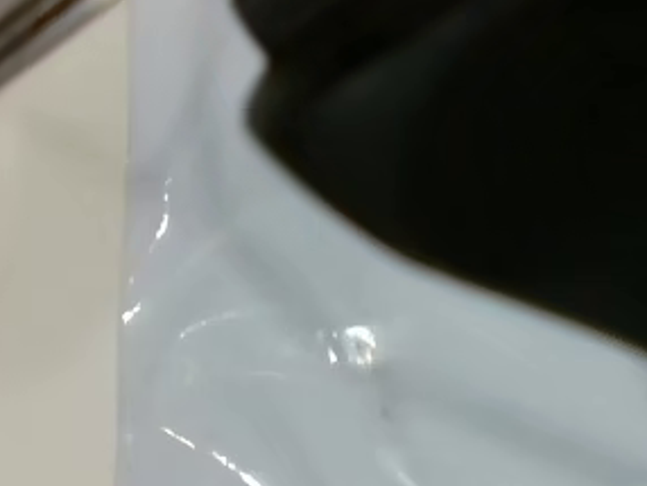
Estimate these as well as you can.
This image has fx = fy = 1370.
Prompt: Compute the depth of pixel 458,175 in camera coordinates. I need it in mm.
Response: Roughly 220 millimetres

Prompt: Compute the depth of pixel 143,163 in camera coordinates. I need it in mm.
Response: Roughly 285 millimetres

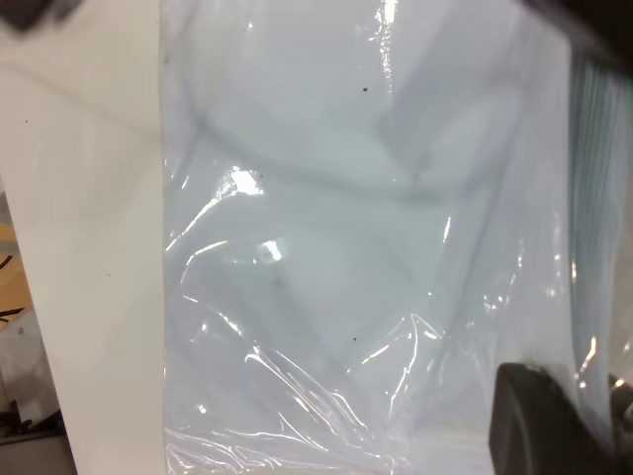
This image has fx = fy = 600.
Prompt: Compute the depth of pixel 410,179 in camera coordinates. I need it in mm.
Response: Roughly 192 millimetres

Prompt: Compute the depth of pixel 47,118 in camera coordinates. I need it in mm.
Response: Roughly 337 millimetres

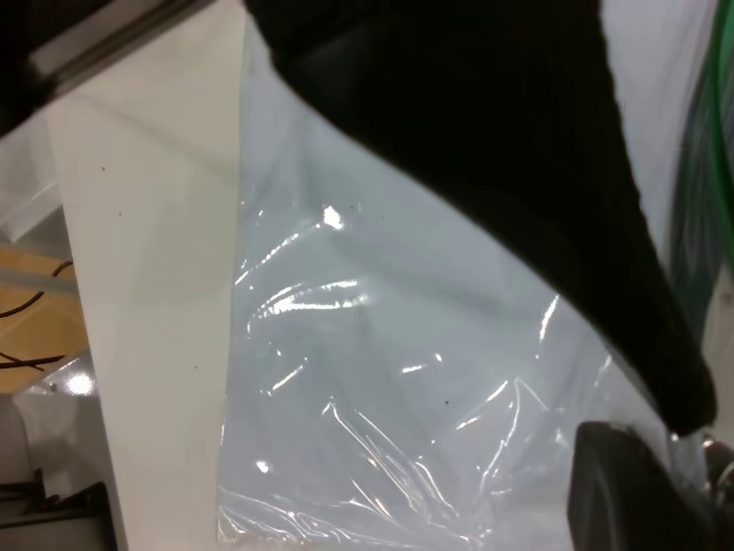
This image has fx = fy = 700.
Prompt: Compute the depth of pixel 70,160 in camera coordinates. I need it in mm.
Response: Roughly 354 millimetres

Prompt: Compute the depth of pixel 86,402 in camera coordinates. I need it in mm.
Response: Roughly 728 millimetres

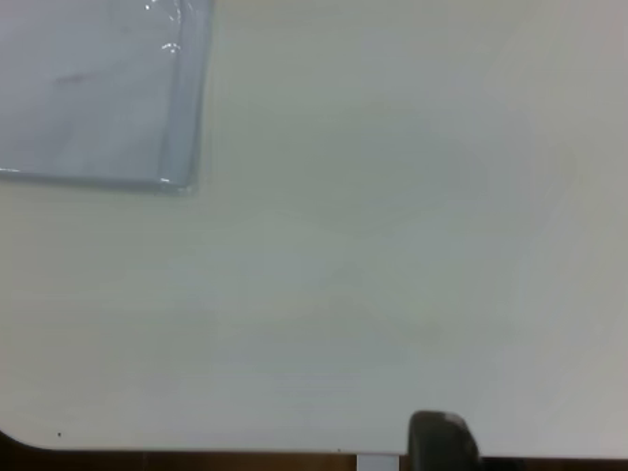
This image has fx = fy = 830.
Prompt: Compute the depth of pixel 278,8 in camera coordinates. I need it in mm.
Response: Roughly 502 millimetres

Prompt: Compute the depth of pixel 281,204 in camera coordinates. I need it in mm.
Response: Roughly 470 millimetres

